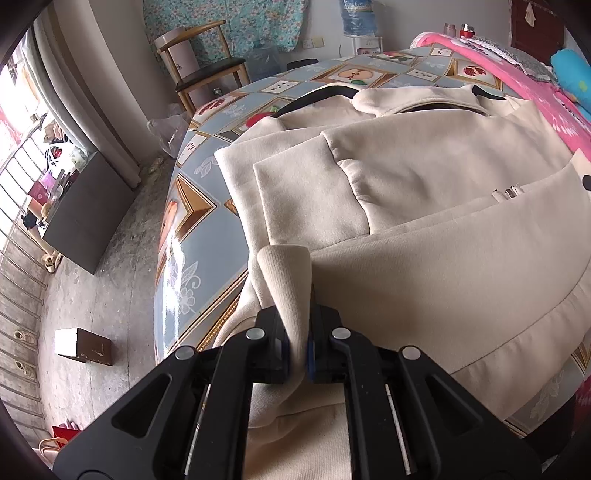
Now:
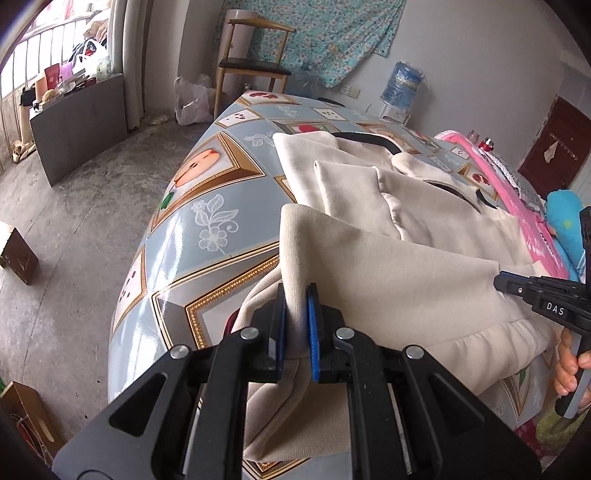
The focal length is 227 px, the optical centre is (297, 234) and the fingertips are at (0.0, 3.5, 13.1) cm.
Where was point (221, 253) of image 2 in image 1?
[193, 313]
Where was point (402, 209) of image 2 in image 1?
[366, 173]
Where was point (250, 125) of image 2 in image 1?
[199, 151]
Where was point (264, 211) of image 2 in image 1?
[219, 250]
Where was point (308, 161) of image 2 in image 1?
[250, 167]
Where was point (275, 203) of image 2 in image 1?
[231, 234]
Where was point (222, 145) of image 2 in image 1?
[178, 191]
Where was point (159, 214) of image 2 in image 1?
[154, 284]
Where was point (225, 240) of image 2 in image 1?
[193, 299]
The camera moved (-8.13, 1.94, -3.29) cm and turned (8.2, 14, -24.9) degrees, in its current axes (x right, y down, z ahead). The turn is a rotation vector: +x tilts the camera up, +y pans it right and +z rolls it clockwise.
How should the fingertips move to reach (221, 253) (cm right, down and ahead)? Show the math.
Match in image 1: (193, 313)
Lens distortion: too large to triangulate
Depth ≈ 15.3 cm
Right of the camera ≈ -5.3 cm
Down from the camera ≈ 1.3 cm
From the fingertips = (right, down, depth) - fingertips = (-5.3, 1.3, 15.3) - (0.0, 3.5, 13.1) = (-5.3, -2.2, 2.2) cm
Between the fingers? no
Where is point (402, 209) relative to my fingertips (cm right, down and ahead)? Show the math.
Match in image 1: (366, 173)
Lens distortion: small
Corrected for the turn = (366, 173) rotated by (-8.2, -14, 24.9) degrees = (320, 229)
Shift in x = 320 - 402 = -82 px
Pixels from centre = 320 - 297 = 23 px
Depth = (focal length × move right - pixels from centre × move ahead) / shift = (227 × (-8.13) - 23 × (-3.29)) / (-82) = (-1845.51 - (-75.67)) / (-82) = -1769.84 / (-82) = 21.6 cm
Right of the camera ≈ 10.8 cm
Down from the camera ≈ -2.6 cm
From the fingertips = (right, down, depth) - fingertips = (10.8, -2.6, 21.6) - (0.0, 3.5, 13.1) = (10.8, -6.1, 8.5) cm
Between the fingers? no
